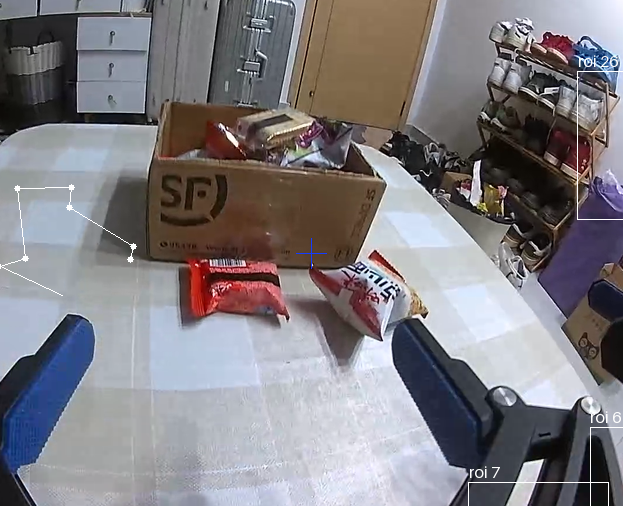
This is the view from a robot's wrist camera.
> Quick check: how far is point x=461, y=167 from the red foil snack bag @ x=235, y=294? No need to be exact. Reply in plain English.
Just about 204 cm.
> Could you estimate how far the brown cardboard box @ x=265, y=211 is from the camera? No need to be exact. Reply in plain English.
Around 30 cm.
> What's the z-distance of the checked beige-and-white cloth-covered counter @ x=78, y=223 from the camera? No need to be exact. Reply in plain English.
Close to 31 cm.
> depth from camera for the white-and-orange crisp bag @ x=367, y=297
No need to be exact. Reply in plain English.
28 cm from the camera.
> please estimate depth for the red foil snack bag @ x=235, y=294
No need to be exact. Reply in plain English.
Estimated at 28 cm.
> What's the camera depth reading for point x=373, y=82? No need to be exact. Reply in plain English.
About 268 cm from the camera.
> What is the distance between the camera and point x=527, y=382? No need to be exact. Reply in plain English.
Close to 30 cm.
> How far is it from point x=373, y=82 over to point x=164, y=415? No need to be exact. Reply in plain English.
Around 296 cm, point to point.
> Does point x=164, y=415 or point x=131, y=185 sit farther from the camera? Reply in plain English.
Point x=131, y=185 is the farther one.
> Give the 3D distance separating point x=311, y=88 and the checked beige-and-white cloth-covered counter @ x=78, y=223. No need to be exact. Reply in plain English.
I'd say 256 cm.
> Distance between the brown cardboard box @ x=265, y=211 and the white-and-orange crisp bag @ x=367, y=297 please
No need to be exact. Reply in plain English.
Estimated: 11 cm.
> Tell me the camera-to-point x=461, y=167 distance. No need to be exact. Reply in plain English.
199 cm.
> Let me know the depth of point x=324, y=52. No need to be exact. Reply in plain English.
239 cm, roughly.
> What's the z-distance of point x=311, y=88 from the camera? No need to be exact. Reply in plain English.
254 cm or so.
